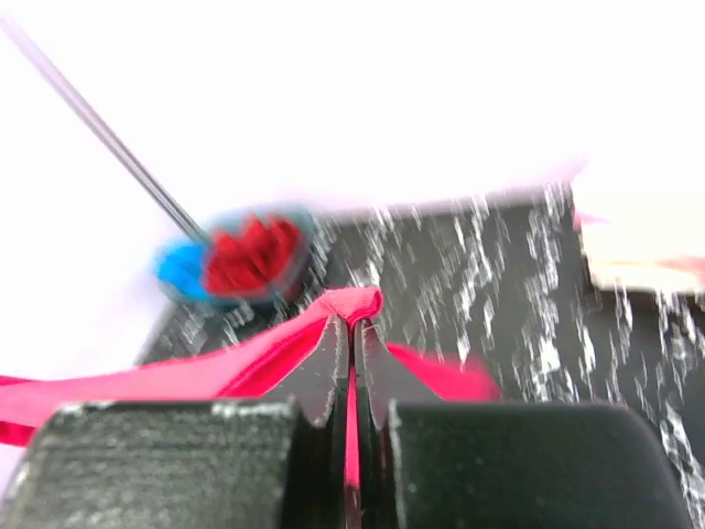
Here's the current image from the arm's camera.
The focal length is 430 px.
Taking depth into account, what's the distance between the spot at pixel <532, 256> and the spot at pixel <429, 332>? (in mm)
about 227 millimetres
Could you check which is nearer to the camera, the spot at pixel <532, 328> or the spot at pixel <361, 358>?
the spot at pixel <361, 358>
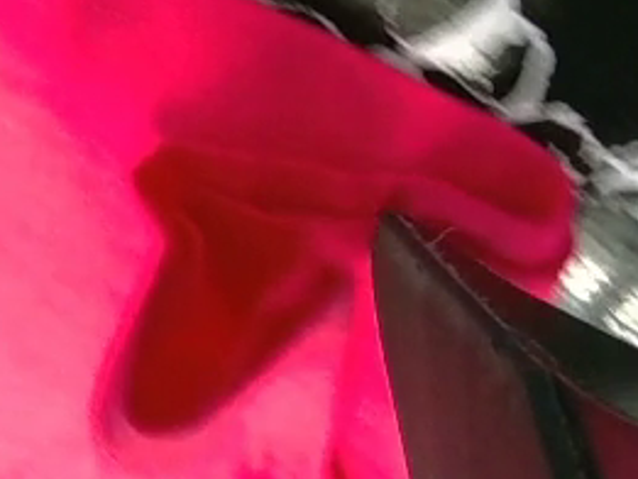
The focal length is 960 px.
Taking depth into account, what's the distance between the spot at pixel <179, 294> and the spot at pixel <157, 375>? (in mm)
about 18 millimetres
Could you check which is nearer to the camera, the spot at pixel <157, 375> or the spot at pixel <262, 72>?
the spot at pixel <262, 72>
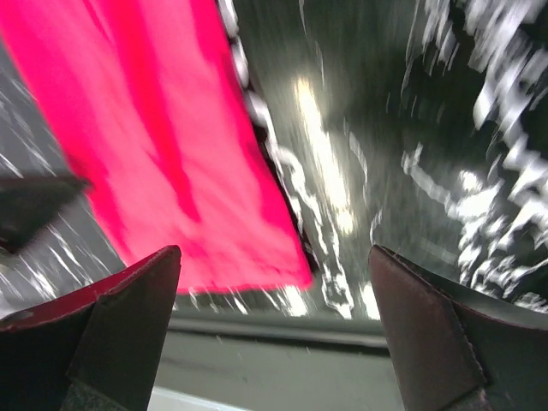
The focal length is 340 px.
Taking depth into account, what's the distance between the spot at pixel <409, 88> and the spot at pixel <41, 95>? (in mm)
about 284 millimetres
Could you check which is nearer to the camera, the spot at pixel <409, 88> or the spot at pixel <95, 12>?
the spot at pixel <409, 88>
